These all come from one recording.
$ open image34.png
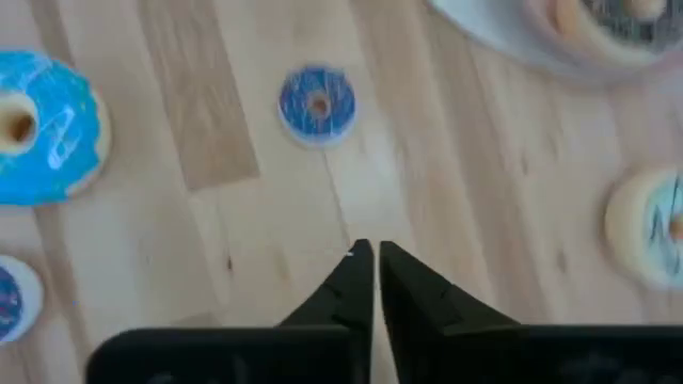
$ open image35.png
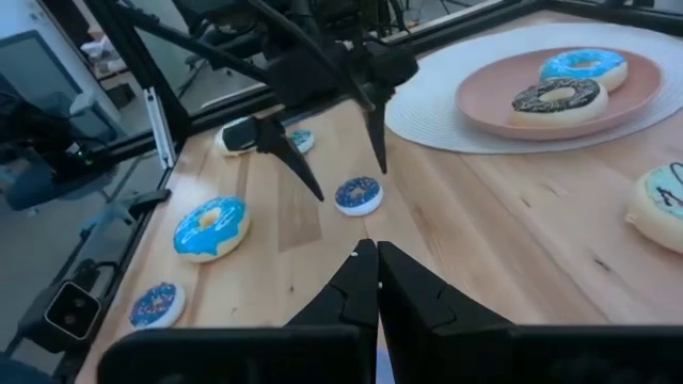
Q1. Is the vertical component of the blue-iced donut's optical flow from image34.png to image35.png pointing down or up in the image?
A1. down

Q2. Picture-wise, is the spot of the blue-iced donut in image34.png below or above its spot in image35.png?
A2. above

